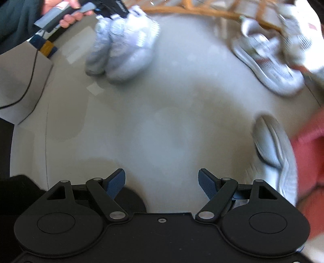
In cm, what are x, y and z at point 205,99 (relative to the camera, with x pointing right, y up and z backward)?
(6.7, 6.0, -23.1)

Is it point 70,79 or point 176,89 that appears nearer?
point 176,89

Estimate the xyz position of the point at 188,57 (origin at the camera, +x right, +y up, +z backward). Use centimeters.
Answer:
(4.9, 15.8, -27.2)

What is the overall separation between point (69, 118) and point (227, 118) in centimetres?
36.8

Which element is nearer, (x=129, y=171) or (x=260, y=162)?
(x=260, y=162)

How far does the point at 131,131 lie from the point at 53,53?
0.814m

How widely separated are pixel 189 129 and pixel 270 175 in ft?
0.465

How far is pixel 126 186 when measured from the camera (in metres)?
0.227

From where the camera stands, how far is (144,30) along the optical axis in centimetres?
27.4

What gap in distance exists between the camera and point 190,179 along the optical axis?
0.654 feet

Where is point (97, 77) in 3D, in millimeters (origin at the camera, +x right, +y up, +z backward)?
(-174, 154, -350)

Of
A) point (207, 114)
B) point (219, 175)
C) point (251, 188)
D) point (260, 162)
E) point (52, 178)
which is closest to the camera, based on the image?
point (251, 188)

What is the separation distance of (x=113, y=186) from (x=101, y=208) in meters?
0.045

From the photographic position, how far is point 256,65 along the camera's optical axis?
200mm

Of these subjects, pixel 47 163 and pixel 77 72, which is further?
pixel 77 72

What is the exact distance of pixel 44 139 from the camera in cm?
36.6

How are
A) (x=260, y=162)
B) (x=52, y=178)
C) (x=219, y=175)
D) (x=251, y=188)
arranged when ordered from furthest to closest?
(x=52, y=178) → (x=219, y=175) → (x=260, y=162) → (x=251, y=188)

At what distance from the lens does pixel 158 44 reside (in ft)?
1.038

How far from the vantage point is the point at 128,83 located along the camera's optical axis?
301mm

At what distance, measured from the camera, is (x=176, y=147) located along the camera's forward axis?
221 millimetres

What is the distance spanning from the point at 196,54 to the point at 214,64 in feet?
0.150

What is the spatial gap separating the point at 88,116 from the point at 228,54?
325 mm

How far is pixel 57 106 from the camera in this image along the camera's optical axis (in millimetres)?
387
